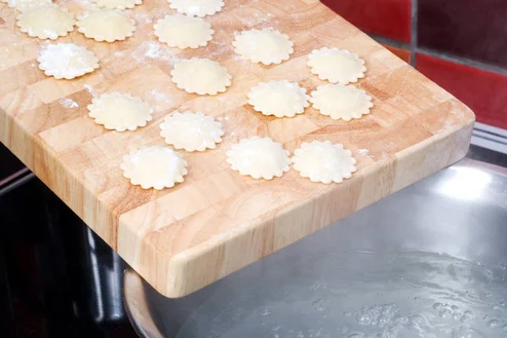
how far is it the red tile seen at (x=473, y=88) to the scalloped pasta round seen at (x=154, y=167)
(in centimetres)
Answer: 41.6
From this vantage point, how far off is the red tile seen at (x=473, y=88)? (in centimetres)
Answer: 128.1
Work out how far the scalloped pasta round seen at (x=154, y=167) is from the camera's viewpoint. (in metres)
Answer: 0.978
